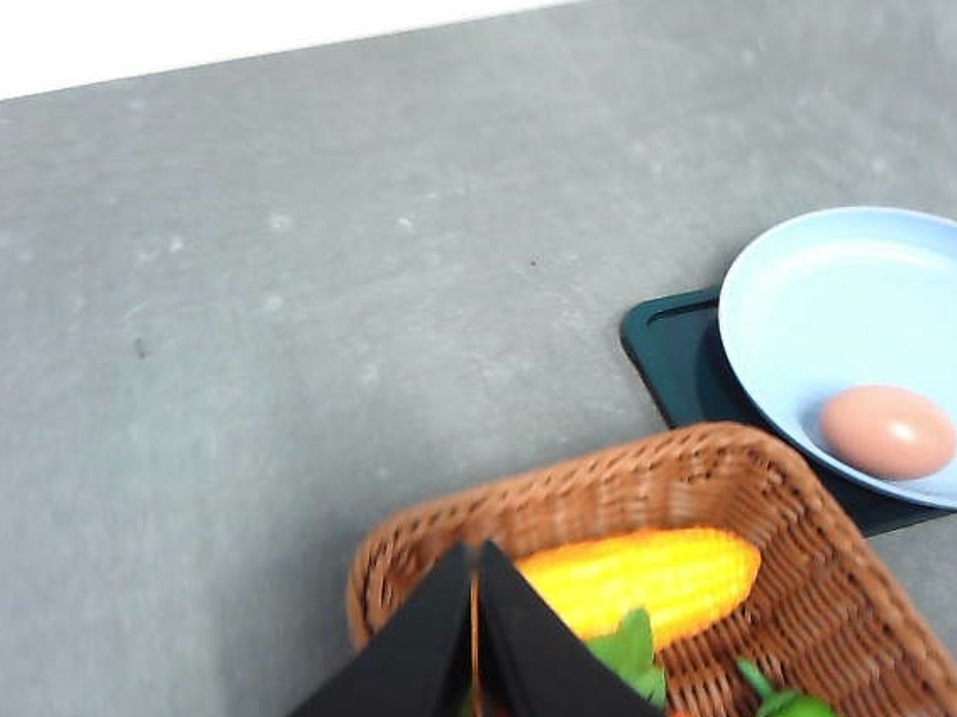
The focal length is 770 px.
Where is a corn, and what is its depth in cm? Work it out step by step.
Pixel: (690, 575)
Opposite edges: (633, 532), (655, 649)
Apparent size = √((655 - 633)² + (649 - 532)²) = 119 px
True size ≈ 4.6 cm
Distance from the camera = focal length × true size / apparent size = 770 × 4.6 / 119 = 29.8 cm
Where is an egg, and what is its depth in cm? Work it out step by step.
Pixel: (881, 427)
Opposite edges: (889, 387), (889, 478)
Apparent size = 478 - 387 = 91 px
True size ≈ 4.6 cm
Distance from the camera = focal length × true size / apparent size = 770 × 4.6 / 91 = 38.9 cm
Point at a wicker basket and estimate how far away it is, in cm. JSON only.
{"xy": [829, 622], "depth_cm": 31.1}
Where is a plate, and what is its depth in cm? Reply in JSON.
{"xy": [844, 299], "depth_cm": 47.0}
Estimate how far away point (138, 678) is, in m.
0.333
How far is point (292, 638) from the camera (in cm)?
34.5
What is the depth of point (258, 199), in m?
0.529
